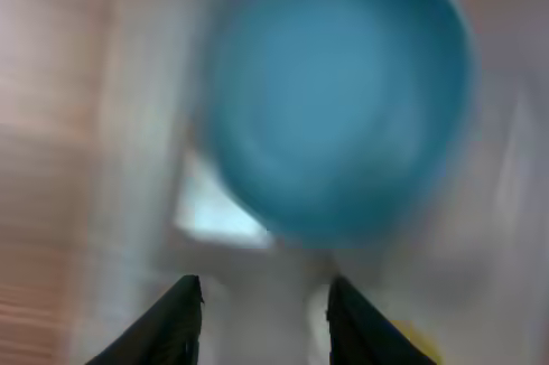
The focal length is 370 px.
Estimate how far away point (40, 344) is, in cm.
28.7
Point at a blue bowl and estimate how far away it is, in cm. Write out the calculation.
Position in the image: (340, 72)
Edges: (209, 102), (467, 108)
Apparent span = √((467 − 209)² + (108 − 102)²) = 258 px
Physical span ≈ 21.6 cm
Depth = focal length × physical span / apparent span = 370 × 21.6 / 258 = 31.0 cm
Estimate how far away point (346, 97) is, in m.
0.30
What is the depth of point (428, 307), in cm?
36.6
